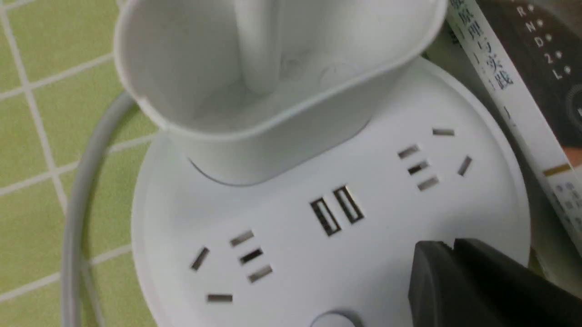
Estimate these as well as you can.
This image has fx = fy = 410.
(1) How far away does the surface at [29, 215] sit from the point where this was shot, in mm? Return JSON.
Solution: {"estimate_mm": 154}
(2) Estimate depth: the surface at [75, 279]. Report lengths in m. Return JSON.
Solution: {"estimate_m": 0.149}
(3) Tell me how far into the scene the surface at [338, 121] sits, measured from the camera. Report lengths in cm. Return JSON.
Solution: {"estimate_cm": 10.9}
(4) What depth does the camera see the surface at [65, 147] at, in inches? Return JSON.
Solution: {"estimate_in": 6.3}
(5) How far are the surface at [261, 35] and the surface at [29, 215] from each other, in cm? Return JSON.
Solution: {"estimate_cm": 11.4}
